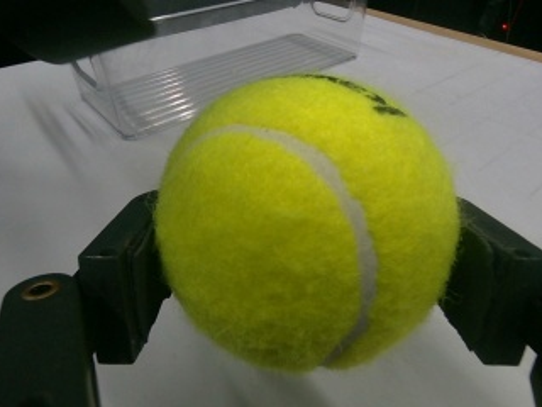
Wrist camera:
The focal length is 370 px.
Input: Is the spot at pixel (151,262) nearer to the camera than the spot at pixel (507,117), or the other way round? Answer in a sentence.
Output: In the comparison between the spot at pixel (507,117) and the spot at pixel (151,262), the closer to the camera is the spot at pixel (151,262).
Input: How far is the spot at pixel (529,170) from me, looking through this camera? Answer in a sentence.
Output: The spot at pixel (529,170) lies at roughly 228 mm from the camera.
Input: The spot at pixel (22,294) — depth? Answer in a sentence.
Output: Relative to the camera, the spot at pixel (22,294) sits at a depth of 63 mm.
Input: Which has more distance from the camera: the spot at pixel (53,260) or the spot at pixel (505,204)? Answer in a sentence.
Output: Comparing how far the spot at pixel (505,204) and the spot at pixel (53,260) are from the camera, the farther is the spot at pixel (505,204).
Input: what is distance of the spot at pixel (139,148) to the camera
Answer in a sentence.
Output: The distance from the camera to the spot at pixel (139,148) is 239 mm.
Input: Can you estimate how far the spot at pixel (505,204) is from the spot at pixel (529,170)? Answer in a sentence.
Output: The distance from the spot at pixel (529,170) to the spot at pixel (505,204) is 43 mm.
